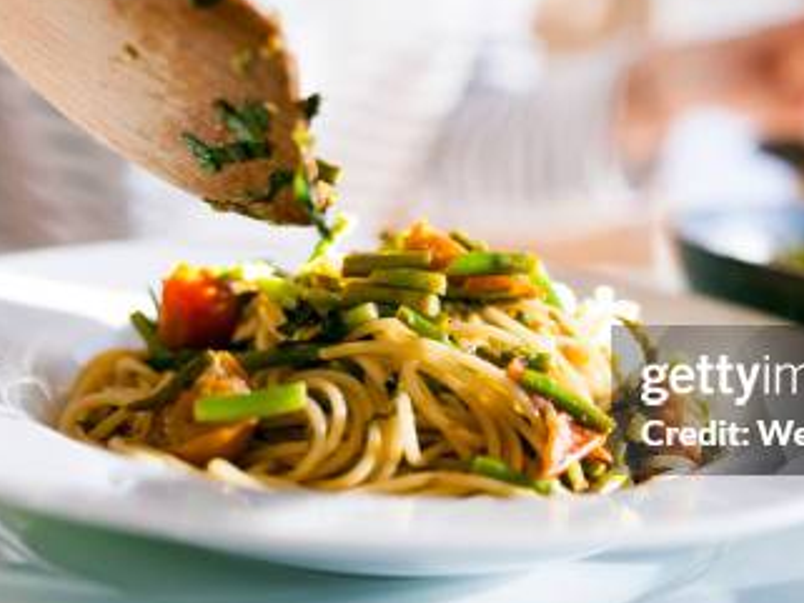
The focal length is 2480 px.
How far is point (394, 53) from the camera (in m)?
1.361
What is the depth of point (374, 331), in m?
0.675
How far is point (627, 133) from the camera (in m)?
1.320
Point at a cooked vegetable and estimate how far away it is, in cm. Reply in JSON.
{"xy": [251, 404], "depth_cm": 61.6}
